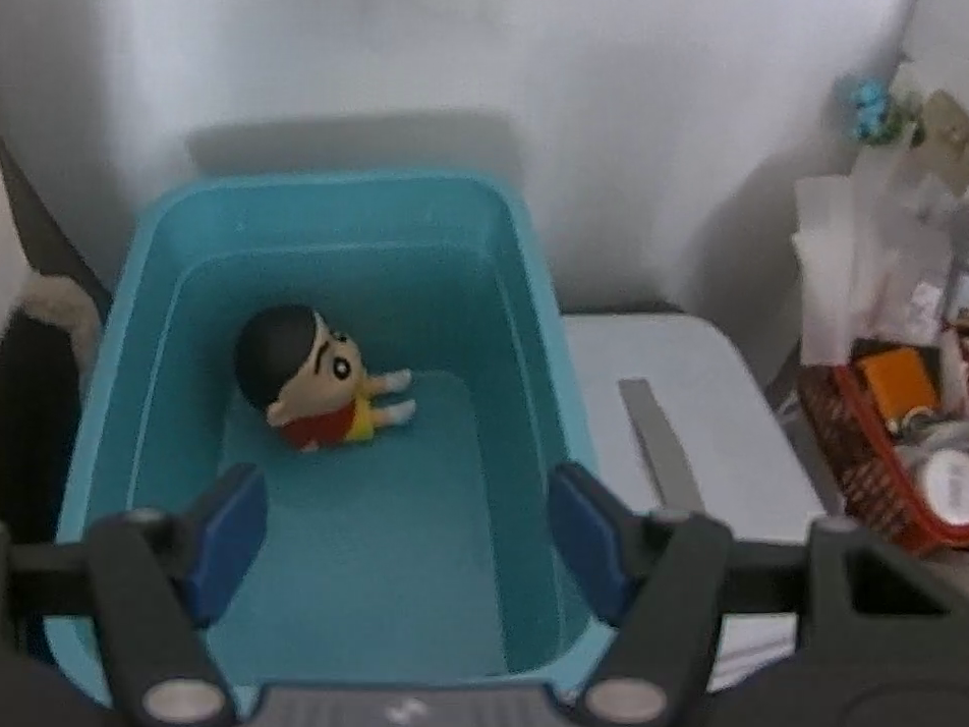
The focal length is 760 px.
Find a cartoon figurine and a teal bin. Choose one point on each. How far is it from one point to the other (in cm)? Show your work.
Cartoon figurine: at (301, 374), depth ≈ 39.6 cm
Teal bin: at (409, 562), depth ≈ 39.6 cm
Offset in the image plane ≈ 11.7 cm
Depth offset = 39.6 − 39.6 = 0.0 cm
Distance = √(offset in the image plane² + depth offset²) = √(11.7² + 0.0²) = 11.7 cm
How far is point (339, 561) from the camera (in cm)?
39.5
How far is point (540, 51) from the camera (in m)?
0.442
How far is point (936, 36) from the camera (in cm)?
40.3
